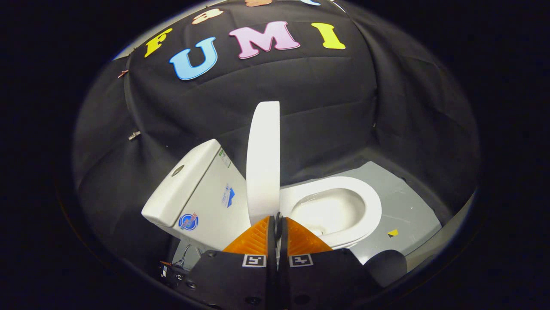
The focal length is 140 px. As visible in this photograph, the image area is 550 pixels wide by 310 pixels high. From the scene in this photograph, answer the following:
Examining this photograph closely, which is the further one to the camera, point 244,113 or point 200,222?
point 244,113

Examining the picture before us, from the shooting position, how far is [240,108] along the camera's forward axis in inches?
28.42

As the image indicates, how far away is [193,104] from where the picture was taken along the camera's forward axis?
2.179 ft

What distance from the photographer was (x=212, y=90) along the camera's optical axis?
634 mm

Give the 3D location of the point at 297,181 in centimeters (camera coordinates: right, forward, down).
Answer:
(14.4, 106.0, 17.8)

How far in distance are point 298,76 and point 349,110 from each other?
1.330 ft

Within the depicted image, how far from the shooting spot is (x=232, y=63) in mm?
557

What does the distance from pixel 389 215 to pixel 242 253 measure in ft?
2.808

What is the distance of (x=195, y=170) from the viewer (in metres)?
0.297

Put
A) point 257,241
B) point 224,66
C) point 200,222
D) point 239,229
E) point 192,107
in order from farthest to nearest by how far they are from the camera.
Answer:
point 192,107 > point 224,66 > point 239,229 > point 200,222 > point 257,241

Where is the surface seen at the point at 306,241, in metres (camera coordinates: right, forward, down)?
(0.020, 0.089, 0.070)

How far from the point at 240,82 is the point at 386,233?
46.96 inches

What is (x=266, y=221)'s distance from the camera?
0.414 feet

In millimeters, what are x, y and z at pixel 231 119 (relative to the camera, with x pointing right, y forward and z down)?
(-274, 754, -277)

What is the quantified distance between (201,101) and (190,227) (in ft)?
2.484

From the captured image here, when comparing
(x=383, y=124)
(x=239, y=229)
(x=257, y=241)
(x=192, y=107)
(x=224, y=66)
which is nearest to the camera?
(x=257, y=241)

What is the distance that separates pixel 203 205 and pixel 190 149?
748mm

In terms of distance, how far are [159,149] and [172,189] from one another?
3.025ft

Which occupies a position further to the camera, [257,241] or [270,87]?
[270,87]

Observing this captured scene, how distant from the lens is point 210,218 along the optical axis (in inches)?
11.14

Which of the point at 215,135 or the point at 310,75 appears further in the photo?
the point at 215,135

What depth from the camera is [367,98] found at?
0.727m

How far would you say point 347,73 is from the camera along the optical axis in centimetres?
62.4
